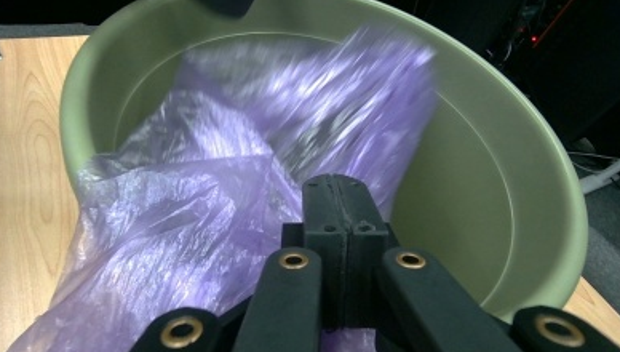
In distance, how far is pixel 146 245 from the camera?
0.302 ft

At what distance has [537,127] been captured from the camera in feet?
0.589

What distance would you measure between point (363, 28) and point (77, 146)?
192 mm

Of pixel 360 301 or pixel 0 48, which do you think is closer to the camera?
pixel 360 301

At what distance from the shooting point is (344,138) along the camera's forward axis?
19.4 cm

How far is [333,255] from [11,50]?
0.496 m

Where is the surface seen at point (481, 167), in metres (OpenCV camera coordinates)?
(0.100, -0.005, 0.205)

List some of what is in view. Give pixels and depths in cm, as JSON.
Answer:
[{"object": "bag", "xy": [179, 224], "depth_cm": 10.0}, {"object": "bucket", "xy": [515, 192], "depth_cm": 17.9}]

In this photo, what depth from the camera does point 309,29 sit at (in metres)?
0.233

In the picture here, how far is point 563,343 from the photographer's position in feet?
0.172

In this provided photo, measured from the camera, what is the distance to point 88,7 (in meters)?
1.067

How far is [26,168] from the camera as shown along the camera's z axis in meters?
0.306

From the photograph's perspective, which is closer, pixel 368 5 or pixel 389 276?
pixel 389 276

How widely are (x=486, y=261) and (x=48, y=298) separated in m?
0.291

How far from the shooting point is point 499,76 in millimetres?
200

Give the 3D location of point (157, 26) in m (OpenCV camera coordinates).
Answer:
(-0.076, -0.075, 0.171)

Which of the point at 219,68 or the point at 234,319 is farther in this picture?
the point at 219,68

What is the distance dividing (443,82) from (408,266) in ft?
0.610
